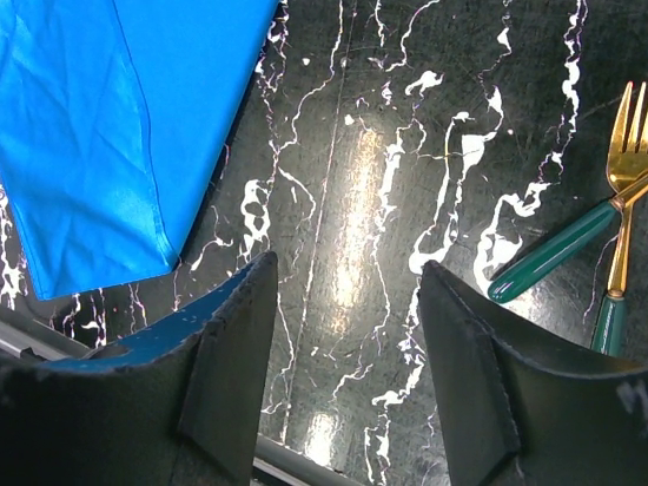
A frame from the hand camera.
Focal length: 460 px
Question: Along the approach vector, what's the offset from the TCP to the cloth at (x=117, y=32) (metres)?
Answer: 0.258 m

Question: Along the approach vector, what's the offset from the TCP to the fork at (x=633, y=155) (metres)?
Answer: 0.089 m

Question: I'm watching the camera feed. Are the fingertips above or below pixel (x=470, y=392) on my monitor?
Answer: Above

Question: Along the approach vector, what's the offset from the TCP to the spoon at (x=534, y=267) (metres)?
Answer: 0.058 m

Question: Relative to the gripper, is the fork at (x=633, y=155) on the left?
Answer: No

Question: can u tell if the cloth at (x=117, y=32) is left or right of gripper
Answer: Left

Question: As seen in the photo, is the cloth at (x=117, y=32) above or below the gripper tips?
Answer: Above

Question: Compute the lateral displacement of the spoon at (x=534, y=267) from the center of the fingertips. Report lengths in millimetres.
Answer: Right by 105 mm

